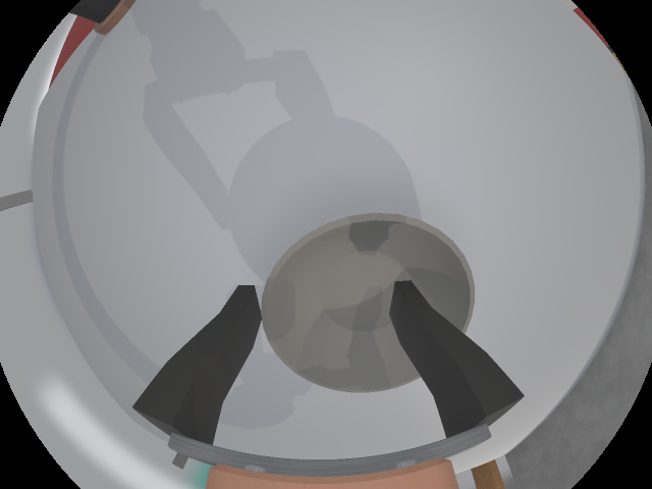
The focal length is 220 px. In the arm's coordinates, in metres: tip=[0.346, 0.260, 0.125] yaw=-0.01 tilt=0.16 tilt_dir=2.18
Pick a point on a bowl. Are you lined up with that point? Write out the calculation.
Bowl: at (352, 297)
Spot straight below the gripper: (328, 280)
Gap right in the picture ~ 0.015 m
Gap up in the picture ~ -0.013 m
Picture right, in the arm's axes = (cos(yaw), sin(yaw)) = (cos(-0.01), sin(-0.01)) = (1.000, -0.010)
Picture up, in the arm's axes = (-sin(yaw), cos(yaw)) = (0.010, 1.000)
Move = gap right * picture right + gap up * picture up = 0.015 * (1.000, -0.010) + (-0.013) * (0.010, 1.000) = (0.015, -0.013) m
New position = tip + move = (0.346, 0.260) + (0.015, -0.013) = (0.361, 0.247) m
Distance to move = sqrt(0.015**2 + (-0.013)**2) = 0.01985 m
Lined up (within 0.02 m)? 0.01985 < 0.02, so yes
